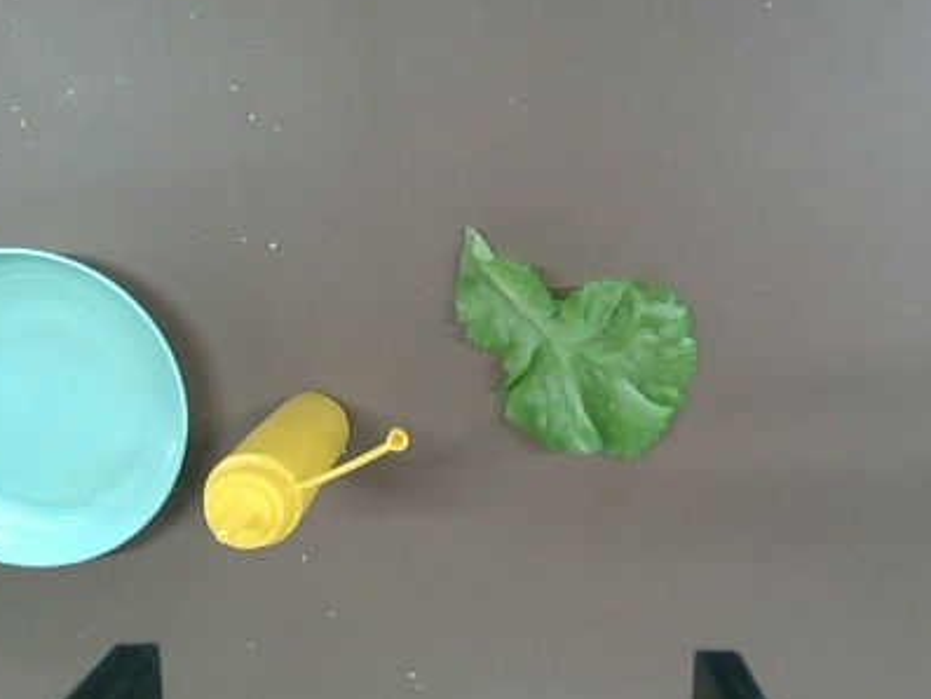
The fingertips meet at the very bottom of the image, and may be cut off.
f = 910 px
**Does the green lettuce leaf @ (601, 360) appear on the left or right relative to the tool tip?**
right

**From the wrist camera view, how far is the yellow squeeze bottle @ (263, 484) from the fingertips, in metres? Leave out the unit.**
0.276

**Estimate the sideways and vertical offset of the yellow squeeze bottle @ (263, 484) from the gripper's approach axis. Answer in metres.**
left: 0.095, down: 0.036

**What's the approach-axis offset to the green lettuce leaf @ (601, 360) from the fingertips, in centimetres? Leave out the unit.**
39.5

